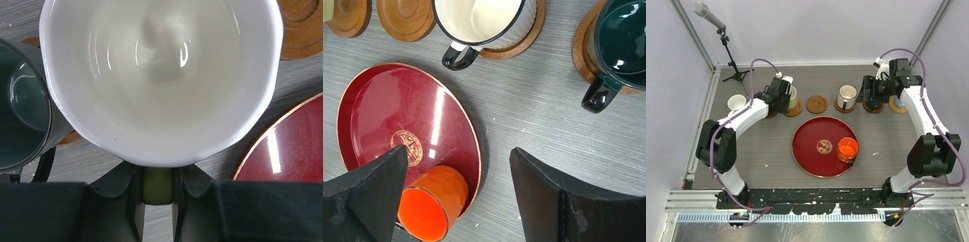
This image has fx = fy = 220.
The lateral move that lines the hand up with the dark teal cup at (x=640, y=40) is 18.9 cm to the right.
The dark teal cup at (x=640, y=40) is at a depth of 22.6 cm.
